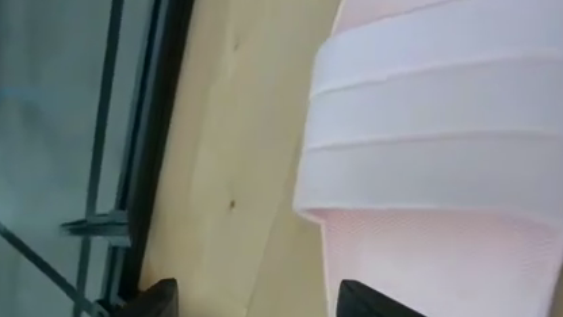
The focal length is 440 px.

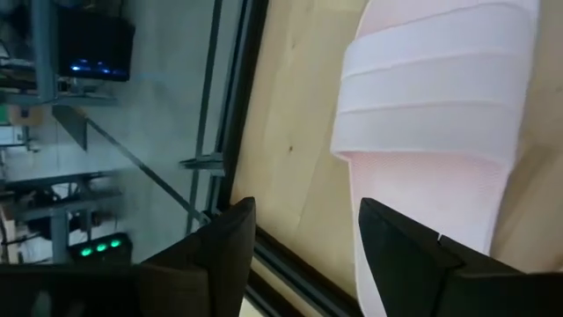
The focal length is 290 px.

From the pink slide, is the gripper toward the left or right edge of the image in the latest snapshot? left
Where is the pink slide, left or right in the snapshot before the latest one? right
